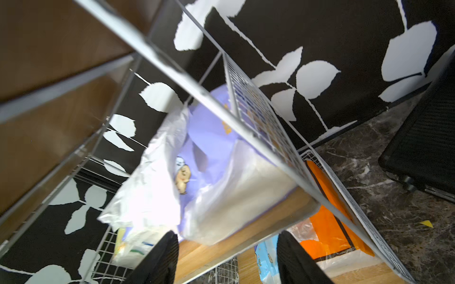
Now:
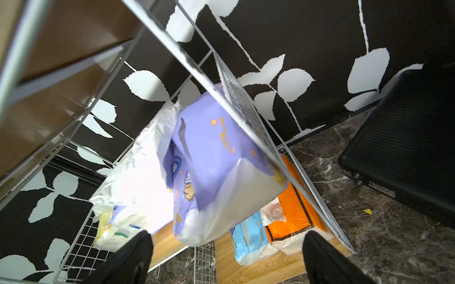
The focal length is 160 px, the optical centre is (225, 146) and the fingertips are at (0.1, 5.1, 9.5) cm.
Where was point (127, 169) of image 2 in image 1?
[136, 185]
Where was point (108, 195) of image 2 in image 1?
[117, 213]
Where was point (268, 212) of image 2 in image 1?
[295, 229]
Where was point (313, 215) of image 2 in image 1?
[353, 235]
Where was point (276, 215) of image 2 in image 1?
[305, 233]
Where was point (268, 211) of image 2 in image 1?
[295, 228]
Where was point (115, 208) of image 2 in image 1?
[126, 228]
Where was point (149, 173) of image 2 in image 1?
[159, 190]
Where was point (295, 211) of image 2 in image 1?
[329, 229]
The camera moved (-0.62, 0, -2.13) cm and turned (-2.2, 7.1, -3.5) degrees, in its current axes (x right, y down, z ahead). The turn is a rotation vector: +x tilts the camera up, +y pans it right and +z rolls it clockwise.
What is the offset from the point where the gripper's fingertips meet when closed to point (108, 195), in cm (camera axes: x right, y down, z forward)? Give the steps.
Match in image 1: (117, 213)
Lens distortion: small
Corrected for the turn = (117, 213) rotated by (2.2, -7.1, 3.5) degrees = (83, 204)
Disparity in x = 83 - 108 = -25 px
Pixels from centre = 83 - 225 = -142 px
Depth = (focal length × move right - pixels from centre × move ahead) / disparity = (160 × (-0.62) - (-142) × (-2.13)) / (-25) = (-99.2 - 302.46) / (-25) = -401.66 / (-25) = 16.1 cm
Right of the camera ≈ -11.9 cm
Down from the camera ≈ 4.6 cm
Offset = (right, down, depth) - fingertips = (-11.9, 4.6, 16.1) - (0.1, 5.1, 9.5) = (-12.0, -0.5, 6.6) cm
Would closing now pinch that exact spot? no
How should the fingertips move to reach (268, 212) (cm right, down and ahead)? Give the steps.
Match in image 1: (295, 229)
Lens distortion: small
Corrected for the turn = (295, 229) rotated by (2.2, -7.1, 3.5) degrees = (267, 221)
Disparity in y = 221 - 212 = 9 px, too small to triangulate
Depth ≈ 30.0 cm
Right of the camera ≈ 8.1 cm
Down from the camera ≈ 11.7 cm
Offset = (right, down, depth) - fingertips = (8.1, 11.7, 30.0) - (0.1, 5.1, 9.5) = (8.0, 6.6, 20.5) cm
Would closing now pinch that exact spot? no
